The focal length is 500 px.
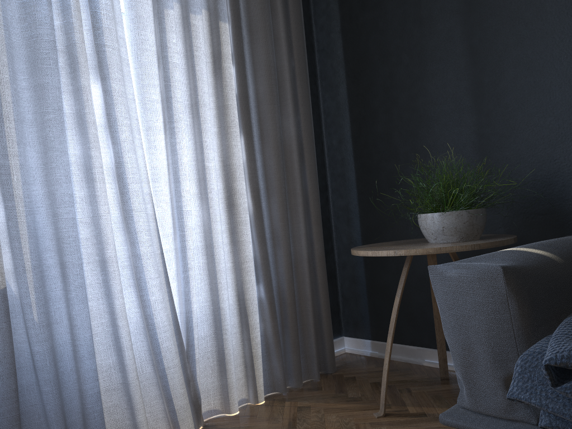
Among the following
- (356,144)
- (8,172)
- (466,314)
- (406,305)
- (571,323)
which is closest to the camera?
(571,323)

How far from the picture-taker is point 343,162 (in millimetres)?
2633

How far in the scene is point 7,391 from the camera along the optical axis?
4.63ft

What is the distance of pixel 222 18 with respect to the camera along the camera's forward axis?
6.67 feet

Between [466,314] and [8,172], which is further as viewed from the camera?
[8,172]

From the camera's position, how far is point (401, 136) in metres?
2.36

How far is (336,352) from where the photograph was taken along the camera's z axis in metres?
2.64

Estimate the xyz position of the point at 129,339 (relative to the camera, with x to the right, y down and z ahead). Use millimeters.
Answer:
(-518, 389, 1639)

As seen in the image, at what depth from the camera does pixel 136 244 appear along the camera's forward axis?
5.52ft

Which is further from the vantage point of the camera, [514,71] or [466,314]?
[514,71]

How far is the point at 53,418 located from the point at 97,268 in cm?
46

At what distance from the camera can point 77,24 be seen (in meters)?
1.60

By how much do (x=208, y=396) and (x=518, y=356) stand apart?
121cm

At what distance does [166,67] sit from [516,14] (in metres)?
1.37

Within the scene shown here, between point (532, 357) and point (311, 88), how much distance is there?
195cm

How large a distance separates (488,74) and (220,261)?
1.33 m

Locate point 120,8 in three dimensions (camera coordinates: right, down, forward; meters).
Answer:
(-0.60, -0.77, 1.78)

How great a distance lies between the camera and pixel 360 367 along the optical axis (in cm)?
240

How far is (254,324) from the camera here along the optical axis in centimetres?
204

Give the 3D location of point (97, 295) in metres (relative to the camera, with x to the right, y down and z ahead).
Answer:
(-0.62, 0.24, 1.62)

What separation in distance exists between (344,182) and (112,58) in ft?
4.45

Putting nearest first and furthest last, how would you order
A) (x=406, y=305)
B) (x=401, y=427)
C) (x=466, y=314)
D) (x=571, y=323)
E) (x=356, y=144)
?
(x=571, y=323), (x=466, y=314), (x=401, y=427), (x=406, y=305), (x=356, y=144)

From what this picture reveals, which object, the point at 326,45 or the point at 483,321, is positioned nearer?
the point at 483,321
